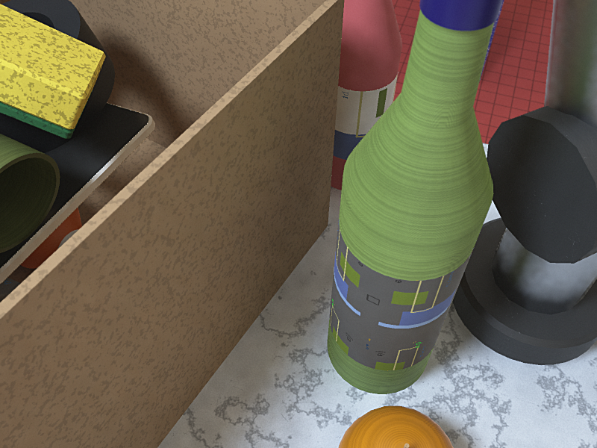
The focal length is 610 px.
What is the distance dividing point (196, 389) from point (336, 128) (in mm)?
230

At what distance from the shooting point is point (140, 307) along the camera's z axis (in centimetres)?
30.8

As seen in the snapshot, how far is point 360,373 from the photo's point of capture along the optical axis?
41.7cm

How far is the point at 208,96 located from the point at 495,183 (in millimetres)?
233

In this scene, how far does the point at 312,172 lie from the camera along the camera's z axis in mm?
437

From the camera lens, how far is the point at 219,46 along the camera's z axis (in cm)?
43.8

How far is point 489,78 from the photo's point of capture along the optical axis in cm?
201.6

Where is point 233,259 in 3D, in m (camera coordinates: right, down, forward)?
(-0.041, 0.022, 0.383)

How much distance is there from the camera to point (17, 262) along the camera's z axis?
14.61 inches

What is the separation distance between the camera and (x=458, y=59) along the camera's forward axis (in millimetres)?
235

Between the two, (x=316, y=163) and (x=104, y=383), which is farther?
(x=316, y=163)

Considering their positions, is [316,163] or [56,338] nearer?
[56,338]

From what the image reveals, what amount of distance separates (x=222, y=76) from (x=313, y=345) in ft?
0.699

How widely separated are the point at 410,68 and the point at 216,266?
0.566 ft

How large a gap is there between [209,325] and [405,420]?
0.136 meters

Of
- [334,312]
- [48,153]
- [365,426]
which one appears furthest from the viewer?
[48,153]

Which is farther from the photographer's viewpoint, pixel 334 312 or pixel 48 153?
pixel 48 153

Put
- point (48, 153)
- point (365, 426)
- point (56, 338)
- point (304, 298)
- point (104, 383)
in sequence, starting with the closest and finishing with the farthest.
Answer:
1. point (56, 338)
2. point (104, 383)
3. point (365, 426)
4. point (48, 153)
5. point (304, 298)

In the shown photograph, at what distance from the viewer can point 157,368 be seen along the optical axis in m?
0.357

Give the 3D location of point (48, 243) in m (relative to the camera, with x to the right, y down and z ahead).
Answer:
(-0.186, 0.014, 0.455)

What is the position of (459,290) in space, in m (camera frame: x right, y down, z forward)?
(0.121, 0.050, 0.459)

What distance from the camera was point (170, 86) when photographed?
1.658ft
